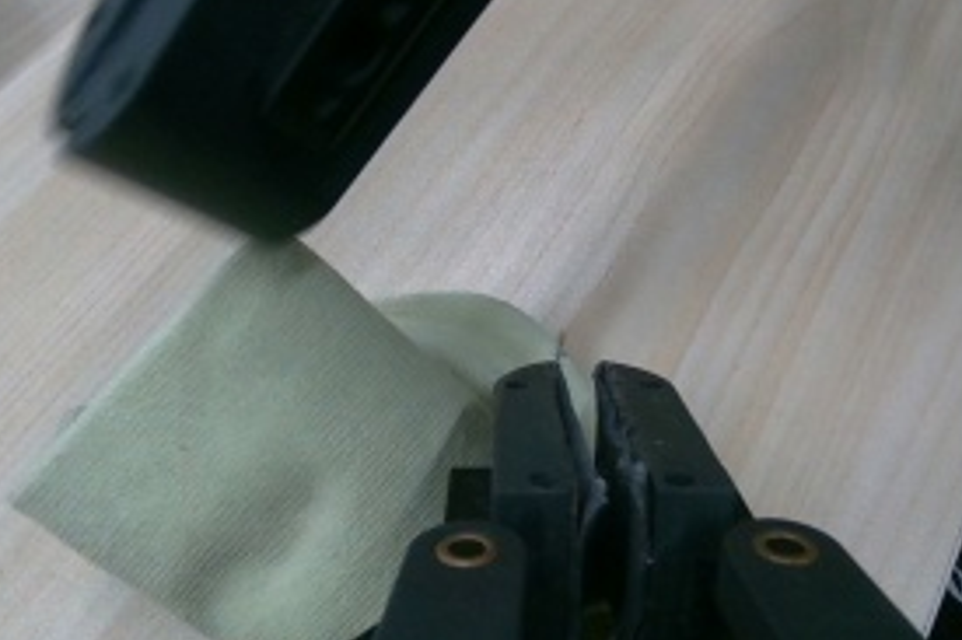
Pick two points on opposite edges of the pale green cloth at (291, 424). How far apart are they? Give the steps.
Actual span ≈ 4.3 cm
Opposite edges: (165, 603), (374, 309)
Span in the image = √((374 - 165)² + (603 - 309)²) = 361 px
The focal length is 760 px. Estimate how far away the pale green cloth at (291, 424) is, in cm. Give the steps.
Distance = focal length · actual span / span in the image = 760 · 4.3 / 361 = 9.1 cm
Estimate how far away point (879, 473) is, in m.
0.126
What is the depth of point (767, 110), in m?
0.163
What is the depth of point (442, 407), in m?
0.096
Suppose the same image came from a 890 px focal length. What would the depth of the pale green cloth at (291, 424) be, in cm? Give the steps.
Distance = focal length · actual span / span in the image = 890 · 4.3 / 361 = 10.6 cm
